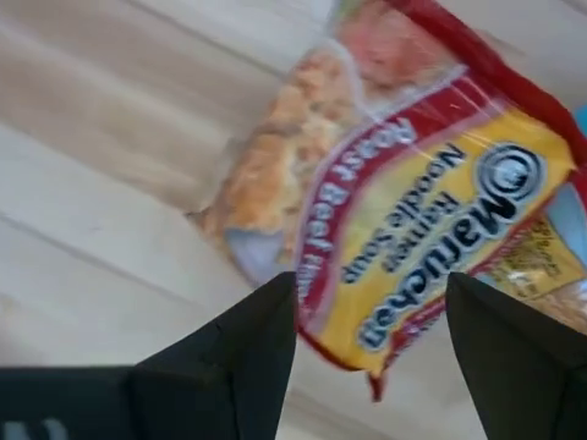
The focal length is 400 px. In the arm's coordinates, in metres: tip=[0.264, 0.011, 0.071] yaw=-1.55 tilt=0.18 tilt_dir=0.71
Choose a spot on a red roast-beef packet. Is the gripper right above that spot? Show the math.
Red roast-beef packet: at (406, 232)
Spot straight below the gripper: (378, 248)
Offset right in the picture ≈ 0.010 m
Offset up in the picture ≈ 0.007 m
Picture right, in the arm's axes = (cos(yaw), sin(yaw)) = (cos(-1.55), sin(-1.55)) = (0.021, -1.000)
Picture up, in the arm's axes = (-sin(yaw), cos(yaw)) = (1.000, 0.021)
Move = offset right * picture right + offset up * picture up = 0.010 * (0.021, -1.000) + 0.007 * (1.000, 0.021) = (0.007, -0.010) m
Goal = tip + move = (0.264, 0.011) + (0.007, -0.010) = (0.271, 0.001) m
Distance to move = sqrt(0.007^2 + (-0.010)^2) = 0.012 m
Lined up (within 0.02 m)? 0.012 < 0.02, so yes
